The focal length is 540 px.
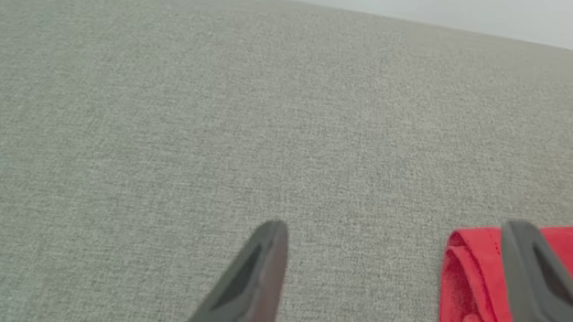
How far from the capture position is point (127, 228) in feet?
0.75

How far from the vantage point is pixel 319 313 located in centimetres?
20.2

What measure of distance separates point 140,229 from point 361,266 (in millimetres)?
91

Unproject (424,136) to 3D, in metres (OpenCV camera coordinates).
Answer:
(0.074, -0.013, 0.285)

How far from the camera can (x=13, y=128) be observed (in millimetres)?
276

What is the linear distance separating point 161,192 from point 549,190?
18.6 centimetres

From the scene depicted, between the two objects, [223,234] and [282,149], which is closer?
[223,234]

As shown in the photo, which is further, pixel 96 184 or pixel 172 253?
pixel 96 184

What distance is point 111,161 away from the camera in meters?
0.26

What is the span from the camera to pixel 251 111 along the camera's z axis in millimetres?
291

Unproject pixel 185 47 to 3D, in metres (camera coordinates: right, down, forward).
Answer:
(-0.060, -0.068, 0.343)

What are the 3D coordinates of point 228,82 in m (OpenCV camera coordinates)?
(-0.031, -0.044, 0.313)

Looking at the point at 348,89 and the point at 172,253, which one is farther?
the point at 348,89

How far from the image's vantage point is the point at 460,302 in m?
0.20

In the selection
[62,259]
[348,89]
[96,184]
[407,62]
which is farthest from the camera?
[407,62]

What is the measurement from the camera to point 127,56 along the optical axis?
0.33 meters

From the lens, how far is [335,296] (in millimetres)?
208

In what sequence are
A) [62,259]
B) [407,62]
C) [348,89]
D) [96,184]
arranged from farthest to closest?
[407,62] > [348,89] > [96,184] > [62,259]

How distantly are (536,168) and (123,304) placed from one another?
0.21 metres

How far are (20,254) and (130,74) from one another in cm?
12.6

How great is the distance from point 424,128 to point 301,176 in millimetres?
81

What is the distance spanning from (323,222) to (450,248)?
56 millimetres

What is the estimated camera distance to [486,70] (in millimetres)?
360
